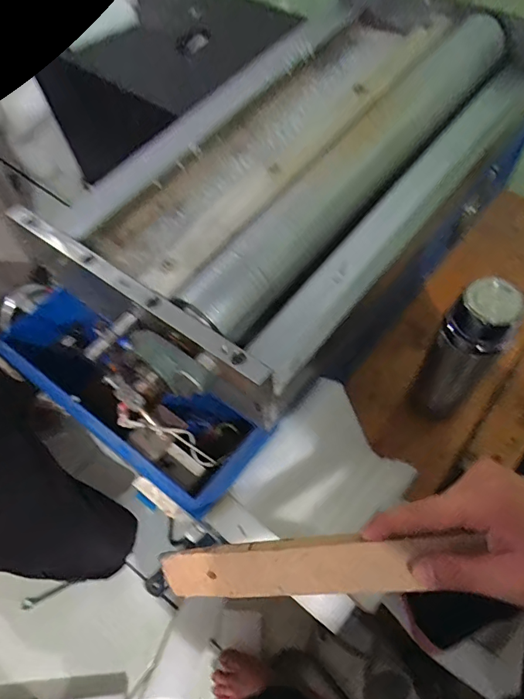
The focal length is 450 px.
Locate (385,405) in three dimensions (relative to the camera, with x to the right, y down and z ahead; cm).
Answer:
(18.9, 8.7, 68.2)

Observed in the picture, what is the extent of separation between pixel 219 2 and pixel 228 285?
42.40 inches

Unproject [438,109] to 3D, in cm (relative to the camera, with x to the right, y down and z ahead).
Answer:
(21.6, -29.1, 57.9)

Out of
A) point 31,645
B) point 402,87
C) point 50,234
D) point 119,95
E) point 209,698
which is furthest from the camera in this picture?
point 119,95

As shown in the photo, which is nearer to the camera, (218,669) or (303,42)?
(303,42)

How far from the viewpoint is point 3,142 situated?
1.419 m

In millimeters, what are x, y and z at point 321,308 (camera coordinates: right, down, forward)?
(63, -41, 478)

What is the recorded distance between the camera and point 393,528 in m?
0.293

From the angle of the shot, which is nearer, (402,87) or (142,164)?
(402,87)

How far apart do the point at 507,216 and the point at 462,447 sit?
45.1cm

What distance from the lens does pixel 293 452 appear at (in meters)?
0.522

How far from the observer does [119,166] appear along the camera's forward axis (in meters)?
0.718

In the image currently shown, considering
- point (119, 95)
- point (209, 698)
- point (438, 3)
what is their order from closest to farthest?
point (438, 3), point (209, 698), point (119, 95)

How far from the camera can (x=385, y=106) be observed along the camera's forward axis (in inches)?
23.34

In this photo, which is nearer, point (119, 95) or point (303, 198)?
point (303, 198)

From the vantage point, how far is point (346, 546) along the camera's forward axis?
30.7 cm

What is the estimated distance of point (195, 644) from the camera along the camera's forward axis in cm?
84.5

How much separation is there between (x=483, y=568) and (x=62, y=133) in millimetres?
1543

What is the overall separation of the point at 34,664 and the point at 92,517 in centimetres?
35.4

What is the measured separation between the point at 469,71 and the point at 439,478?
20.93 inches

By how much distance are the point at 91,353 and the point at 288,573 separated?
0.279m

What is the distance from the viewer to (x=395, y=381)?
27.38 inches

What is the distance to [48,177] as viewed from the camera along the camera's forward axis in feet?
4.982
